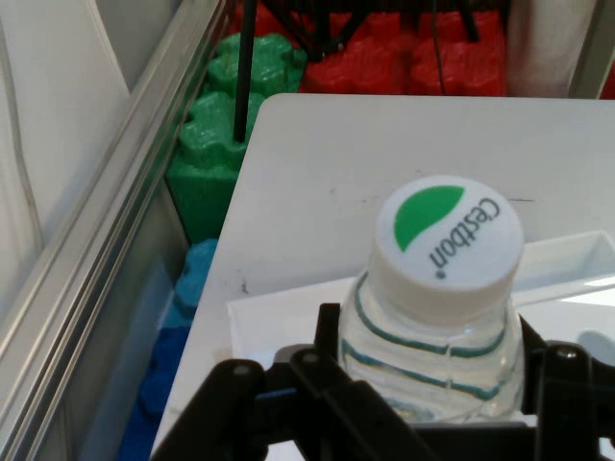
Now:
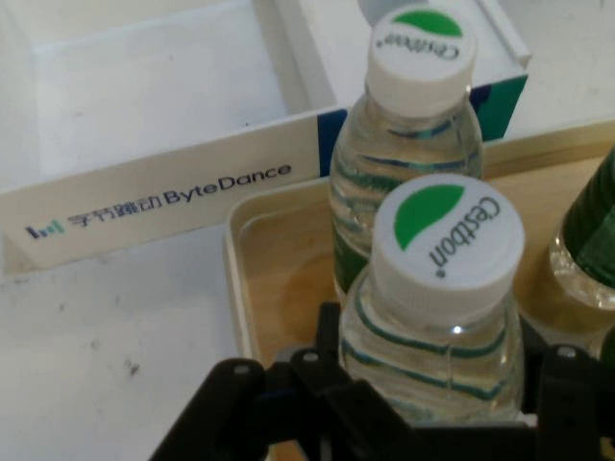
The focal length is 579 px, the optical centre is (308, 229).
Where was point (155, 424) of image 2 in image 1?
out of view
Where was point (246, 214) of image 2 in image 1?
out of view
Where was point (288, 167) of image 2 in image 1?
out of view
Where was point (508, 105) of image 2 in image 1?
out of view
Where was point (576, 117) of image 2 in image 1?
out of view
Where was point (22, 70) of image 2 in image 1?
hidden
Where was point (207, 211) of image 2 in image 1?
out of view
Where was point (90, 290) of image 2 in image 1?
out of view
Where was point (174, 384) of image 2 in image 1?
out of view
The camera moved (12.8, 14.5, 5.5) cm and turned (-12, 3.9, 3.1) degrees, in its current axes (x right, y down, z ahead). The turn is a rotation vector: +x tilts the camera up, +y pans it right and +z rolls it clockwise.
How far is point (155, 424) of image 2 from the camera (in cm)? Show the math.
In image 1: out of view, so can't triangulate
Estimated depth: about 30.7 cm
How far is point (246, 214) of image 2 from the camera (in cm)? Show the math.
In image 1: out of view, so can't triangulate
Estimated depth: about 35.1 cm
